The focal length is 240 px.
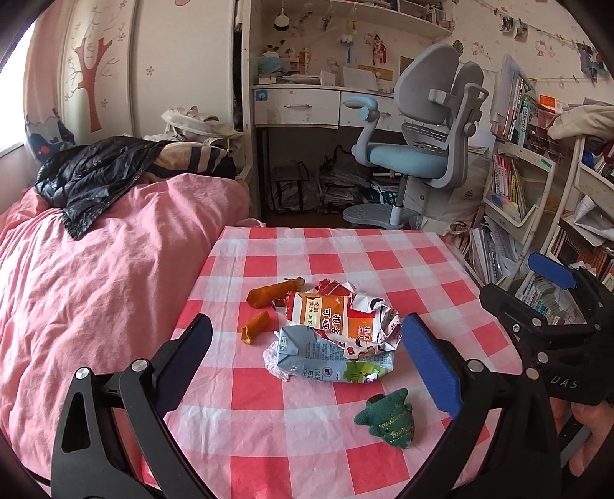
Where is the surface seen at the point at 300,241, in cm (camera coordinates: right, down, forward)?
(-1.1, -1.7, 46.9)

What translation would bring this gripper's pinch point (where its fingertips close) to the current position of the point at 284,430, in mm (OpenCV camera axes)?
(-21, 147, 56)

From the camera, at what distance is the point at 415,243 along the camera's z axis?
0.475 metres

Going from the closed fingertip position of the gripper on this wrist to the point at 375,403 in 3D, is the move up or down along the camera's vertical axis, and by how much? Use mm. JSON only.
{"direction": "down", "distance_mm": 119}

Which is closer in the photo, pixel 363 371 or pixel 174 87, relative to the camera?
pixel 363 371

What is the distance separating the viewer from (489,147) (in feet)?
2.761

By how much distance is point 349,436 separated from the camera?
0.181 m

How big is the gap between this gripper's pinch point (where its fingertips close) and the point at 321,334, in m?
0.119

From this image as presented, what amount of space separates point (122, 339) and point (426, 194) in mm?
1269

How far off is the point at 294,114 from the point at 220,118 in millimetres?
357

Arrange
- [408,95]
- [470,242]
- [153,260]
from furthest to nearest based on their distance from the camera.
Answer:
1. [470,242]
2. [408,95]
3. [153,260]

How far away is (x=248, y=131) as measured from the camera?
37.81 inches

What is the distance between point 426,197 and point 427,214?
92 mm

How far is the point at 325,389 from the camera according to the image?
0.229m

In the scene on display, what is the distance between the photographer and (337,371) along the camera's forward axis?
218 millimetres

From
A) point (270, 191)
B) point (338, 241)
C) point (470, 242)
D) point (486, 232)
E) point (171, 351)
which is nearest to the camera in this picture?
point (171, 351)

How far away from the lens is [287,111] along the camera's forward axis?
0.984m

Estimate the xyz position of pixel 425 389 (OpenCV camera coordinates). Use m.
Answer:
(0.142, 0.166, 0.218)

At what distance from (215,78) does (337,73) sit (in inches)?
34.40

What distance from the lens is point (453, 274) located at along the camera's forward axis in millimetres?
389

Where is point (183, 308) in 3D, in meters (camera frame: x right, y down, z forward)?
(-0.183, 0.088, 0.314)

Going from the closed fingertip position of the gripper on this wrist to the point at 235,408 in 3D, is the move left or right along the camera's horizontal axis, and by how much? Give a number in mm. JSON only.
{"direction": "left", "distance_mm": 74}

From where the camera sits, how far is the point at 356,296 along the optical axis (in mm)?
247

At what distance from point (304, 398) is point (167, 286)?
253mm

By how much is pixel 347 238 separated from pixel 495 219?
762 millimetres

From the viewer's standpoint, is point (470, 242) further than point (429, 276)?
Yes

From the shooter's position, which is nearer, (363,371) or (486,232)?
(363,371)
